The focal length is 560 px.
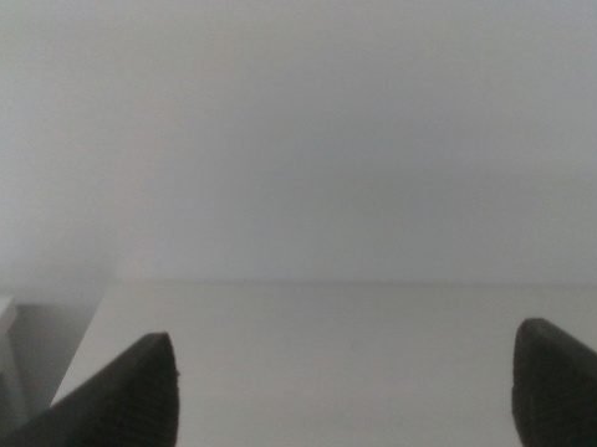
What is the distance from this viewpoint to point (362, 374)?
1.849ft

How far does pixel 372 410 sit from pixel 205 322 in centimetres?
22.2

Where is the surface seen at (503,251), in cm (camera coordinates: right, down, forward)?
(25.6, 3.5, 68.9)

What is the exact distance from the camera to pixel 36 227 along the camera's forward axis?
0.688 m

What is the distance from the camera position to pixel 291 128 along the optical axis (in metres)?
0.630

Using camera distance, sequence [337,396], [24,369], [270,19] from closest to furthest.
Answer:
[337,396] < [270,19] < [24,369]

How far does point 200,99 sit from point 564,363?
0.571m

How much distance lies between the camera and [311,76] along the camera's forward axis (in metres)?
0.606

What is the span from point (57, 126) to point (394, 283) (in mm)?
432

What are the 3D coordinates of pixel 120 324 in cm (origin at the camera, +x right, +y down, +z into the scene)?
(-19.7, 11.3, 64.2)

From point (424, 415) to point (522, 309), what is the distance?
0.738 feet

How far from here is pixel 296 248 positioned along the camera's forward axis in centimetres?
69.5

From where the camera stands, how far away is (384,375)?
0.563 meters

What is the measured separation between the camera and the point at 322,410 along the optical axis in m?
0.523

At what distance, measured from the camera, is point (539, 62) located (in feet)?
1.940

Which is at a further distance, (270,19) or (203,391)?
(270,19)

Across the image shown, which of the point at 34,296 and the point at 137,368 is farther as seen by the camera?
the point at 34,296

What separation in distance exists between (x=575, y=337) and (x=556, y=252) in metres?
0.117

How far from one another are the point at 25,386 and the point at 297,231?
1.421 ft

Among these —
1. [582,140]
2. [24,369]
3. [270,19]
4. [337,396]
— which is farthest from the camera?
[24,369]

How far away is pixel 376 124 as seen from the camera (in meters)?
0.626

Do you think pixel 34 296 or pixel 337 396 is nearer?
pixel 337 396

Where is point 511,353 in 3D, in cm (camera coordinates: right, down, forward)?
(22.9, 14.0, 59.0)
